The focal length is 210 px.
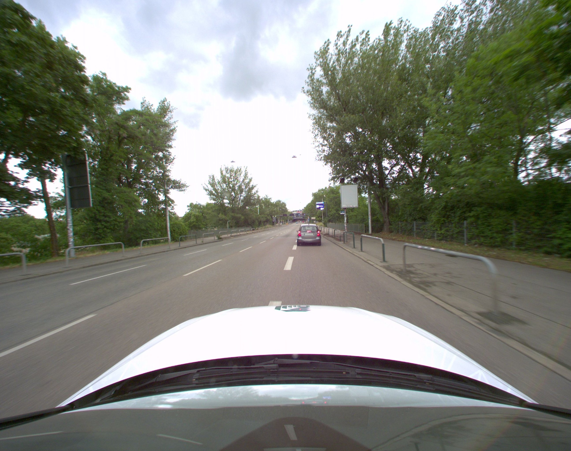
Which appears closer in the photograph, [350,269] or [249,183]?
[350,269]

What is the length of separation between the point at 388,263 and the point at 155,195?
26346 mm

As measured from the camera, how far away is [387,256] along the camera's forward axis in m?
8.95

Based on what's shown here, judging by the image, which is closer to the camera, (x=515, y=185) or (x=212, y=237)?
(x=515, y=185)

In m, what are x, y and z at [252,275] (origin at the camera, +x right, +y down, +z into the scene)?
(-1.15, 1.57, 6.62)

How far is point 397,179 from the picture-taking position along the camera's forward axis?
60.6ft

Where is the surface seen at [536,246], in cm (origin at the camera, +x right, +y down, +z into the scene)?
(904, 79, 782)

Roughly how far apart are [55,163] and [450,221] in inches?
855

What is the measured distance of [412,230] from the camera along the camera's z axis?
16.5 metres

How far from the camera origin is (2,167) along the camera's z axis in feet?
28.2

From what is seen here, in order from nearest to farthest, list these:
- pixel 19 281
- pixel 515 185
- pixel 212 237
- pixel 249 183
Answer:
pixel 19 281 → pixel 515 185 → pixel 212 237 → pixel 249 183

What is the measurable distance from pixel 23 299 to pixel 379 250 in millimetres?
12120

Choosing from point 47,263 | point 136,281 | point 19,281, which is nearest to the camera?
point 136,281

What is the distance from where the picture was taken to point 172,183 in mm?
27137

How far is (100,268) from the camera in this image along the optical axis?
907 cm

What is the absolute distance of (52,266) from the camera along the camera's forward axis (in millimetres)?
10013

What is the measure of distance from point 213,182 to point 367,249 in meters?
53.6

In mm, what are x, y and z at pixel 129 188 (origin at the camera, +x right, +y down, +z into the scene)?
(-16060, -3561, 21396)

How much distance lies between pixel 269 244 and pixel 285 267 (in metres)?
9.54

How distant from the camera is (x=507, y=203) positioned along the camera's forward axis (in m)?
8.56

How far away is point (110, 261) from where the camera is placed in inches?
443

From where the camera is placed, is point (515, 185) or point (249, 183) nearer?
point (515, 185)

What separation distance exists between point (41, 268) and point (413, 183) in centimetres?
2204
